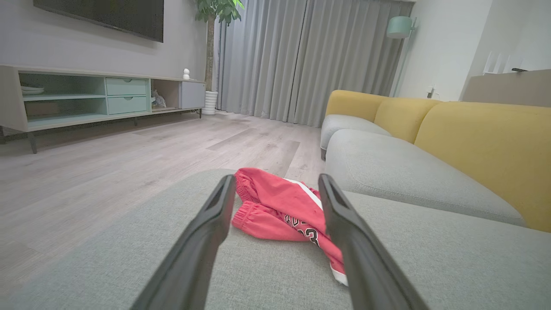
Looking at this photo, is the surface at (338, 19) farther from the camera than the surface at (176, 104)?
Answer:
Yep
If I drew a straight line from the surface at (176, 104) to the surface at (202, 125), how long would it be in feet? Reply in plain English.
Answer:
Best guess: 1.2 feet.
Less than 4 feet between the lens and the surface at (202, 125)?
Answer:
Nope
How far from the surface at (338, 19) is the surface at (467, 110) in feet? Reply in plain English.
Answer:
Around 9.4 feet, point to point.
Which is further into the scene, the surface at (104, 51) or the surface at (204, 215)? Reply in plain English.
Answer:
I think the surface at (104, 51).
